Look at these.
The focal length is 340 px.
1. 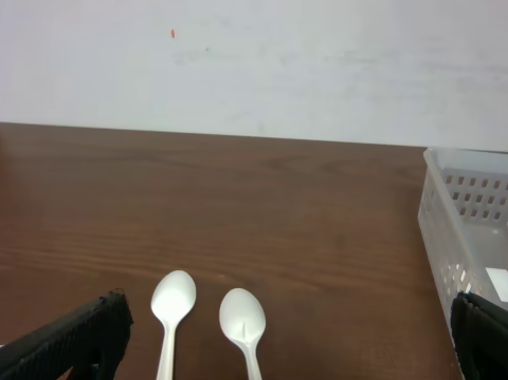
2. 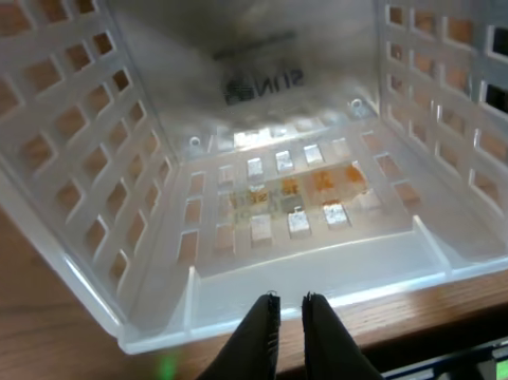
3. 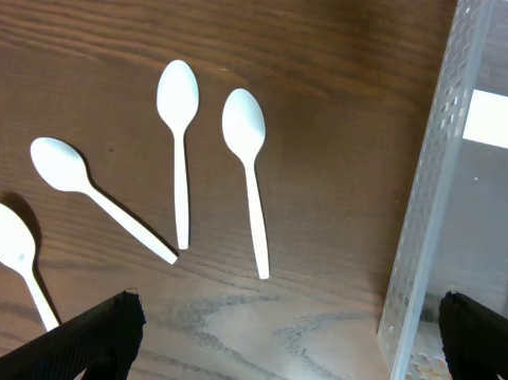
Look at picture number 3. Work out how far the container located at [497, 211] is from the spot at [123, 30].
37.1 centimeters
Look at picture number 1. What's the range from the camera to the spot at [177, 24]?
52.6 centimeters
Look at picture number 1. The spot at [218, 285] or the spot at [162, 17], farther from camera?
The spot at [162, 17]
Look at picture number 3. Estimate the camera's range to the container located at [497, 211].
28.0 centimeters
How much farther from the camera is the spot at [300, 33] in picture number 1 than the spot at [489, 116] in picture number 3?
22.4 centimeters
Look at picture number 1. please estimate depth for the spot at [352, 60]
51.7 centimeters
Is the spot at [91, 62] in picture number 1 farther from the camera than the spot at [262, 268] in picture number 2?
Yep
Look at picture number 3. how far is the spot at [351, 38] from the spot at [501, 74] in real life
13.8 centimeters
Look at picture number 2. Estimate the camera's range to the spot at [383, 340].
25.7 centimeters
